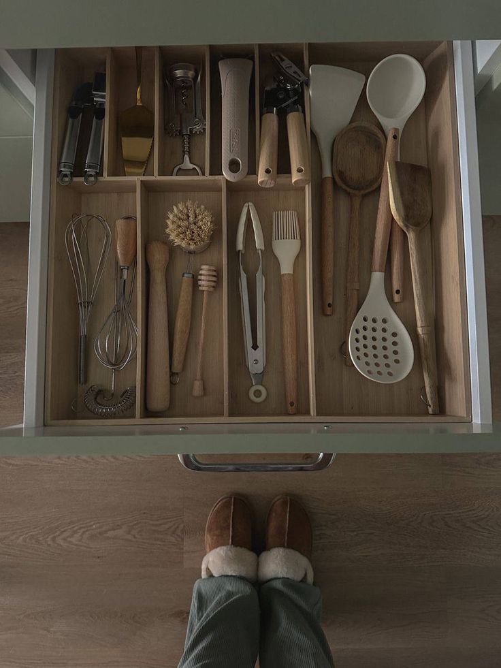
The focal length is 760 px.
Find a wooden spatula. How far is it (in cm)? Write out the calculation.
Position in the image: (421, 257)
Endpoints: (406, 163), (435, 412)
Span in pixels = √((435 - 406)² + (412 - 163)²) = 251 px
True span ≈ 31.9 cm
Depth = focal length × true span / span in pixels = 760 × 31.9 / 251 = 96.6 cm
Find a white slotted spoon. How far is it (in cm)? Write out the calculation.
Position in the image: (375, 313)
Endpoints: (379, 380), (393, 127)
Span in pixels = √((393 - 379)² + (380 - 127)²) = 253 px
True span ≈ 32.6 cm
Depth = focal length × true span / span in pixels = 760 × 32.6 / 253 = 97.9 cm
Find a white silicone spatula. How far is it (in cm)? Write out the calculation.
Position in the image: (326, 128)
Endpoints: (324, 314), (334, 67)
Span in pixels = √((334 - 324)² + (314 - 67)²) = 247 px
True span ≈ 32.6 cm
Depth = focal length × true span / span in pixels = 760 × 32.6 / 247 = 100.3 cm
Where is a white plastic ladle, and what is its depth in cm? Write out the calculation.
Position in the image: (395, 112)
Endpoints: (395, 53), (395, 300)
Span in pixels = 300 - 53 = 247 px
True span ≈ 32.5 cm
Depth = focal length × true span / span in pixels = 760 × 32.5 / 247 = 100.0 cm
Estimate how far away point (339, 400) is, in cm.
99.8
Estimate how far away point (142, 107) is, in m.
1.02
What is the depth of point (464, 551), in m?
1.19
